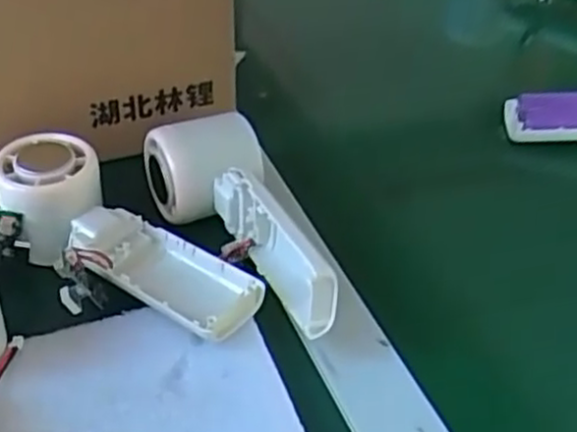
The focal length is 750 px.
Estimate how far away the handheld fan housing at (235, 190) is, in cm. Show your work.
Opposite edges: (184, 121), (308, 339)
Actual size ≈ 13.4 cm
Apparent size = sqrt((308 - 184)^2 + (339 - 121)^2) = 251 px
Depth = focal length * actual size / apparent size = 750 * 13.4 / 251 = 40.0 cm
